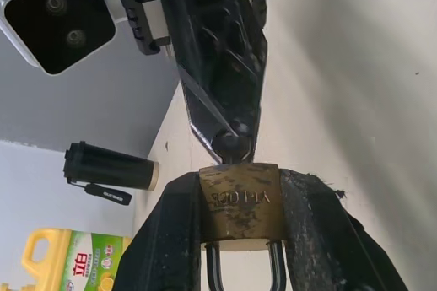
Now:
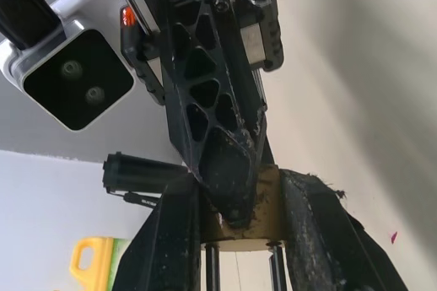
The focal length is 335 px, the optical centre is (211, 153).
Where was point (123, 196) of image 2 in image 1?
[84, 187]
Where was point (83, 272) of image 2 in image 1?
[36, 265]
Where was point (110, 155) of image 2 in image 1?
[73, 144]
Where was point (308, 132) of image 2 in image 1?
[281, 121]
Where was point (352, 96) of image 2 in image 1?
[327, 85]
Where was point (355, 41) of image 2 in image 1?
[333, 33]
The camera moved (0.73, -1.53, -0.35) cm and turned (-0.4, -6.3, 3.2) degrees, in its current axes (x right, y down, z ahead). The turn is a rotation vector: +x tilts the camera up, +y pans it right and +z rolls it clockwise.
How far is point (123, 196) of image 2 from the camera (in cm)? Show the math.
Match in image 1: (84, 187)
Lens distortion: small
Without the rotation = (84, 187) rotated by (0.4, 6.3, -3.2) degrees = (127, 189)
Disparity in y = 189 - 196 = -7 px, too small to triangulate
Estimated depth: about 69.1 cm
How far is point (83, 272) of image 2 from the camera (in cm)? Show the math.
Match in image 1: (36, 265)
Lens distortion: small
Without the rotation = (36, 265) rotated by (0.4, 6.3, -3.2) degrees = (87, 265)
Disparity in y = 265 - 272 = -7 px, too small to triangulate
Estimated depth: about 63.9 cm
